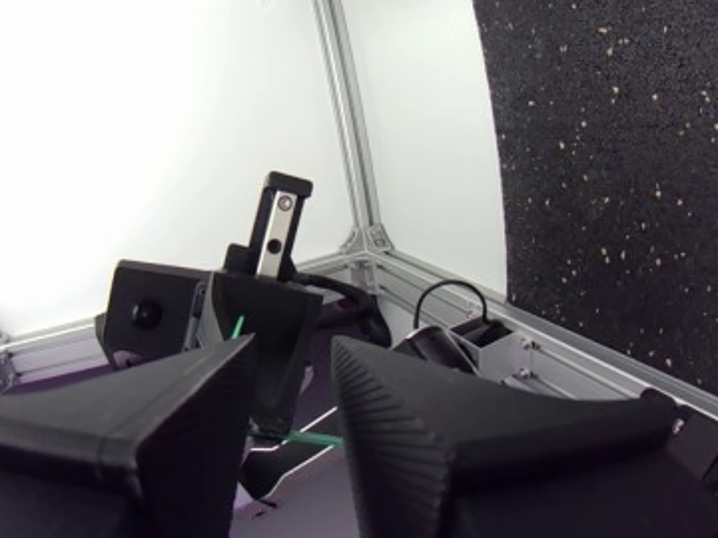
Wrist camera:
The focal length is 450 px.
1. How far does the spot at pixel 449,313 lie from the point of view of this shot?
24.6 in.
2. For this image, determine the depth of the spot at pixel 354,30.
27.4 in.
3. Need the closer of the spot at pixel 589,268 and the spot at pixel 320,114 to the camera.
The spot at pixel 589,268.
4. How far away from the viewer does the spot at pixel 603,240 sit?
14.9 in.
